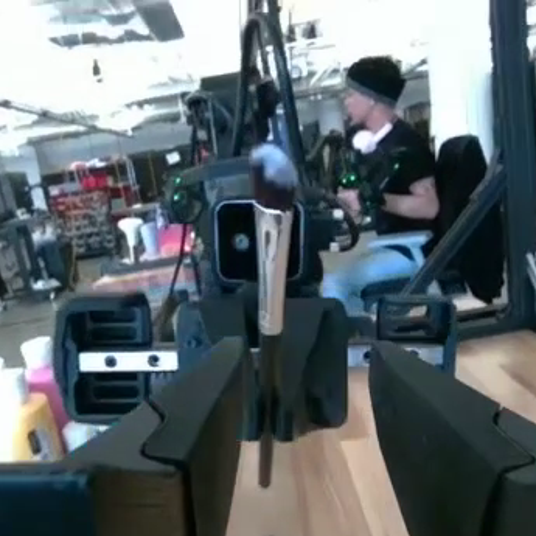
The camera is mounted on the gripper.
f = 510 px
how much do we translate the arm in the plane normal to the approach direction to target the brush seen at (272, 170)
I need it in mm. 8 left, 42 up
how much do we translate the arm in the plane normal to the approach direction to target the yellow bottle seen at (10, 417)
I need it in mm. 209 left, 175 down
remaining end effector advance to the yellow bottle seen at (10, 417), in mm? 233
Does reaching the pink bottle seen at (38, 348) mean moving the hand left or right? left
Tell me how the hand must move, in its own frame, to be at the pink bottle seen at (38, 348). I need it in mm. 222 left, 161 down, 322 forward
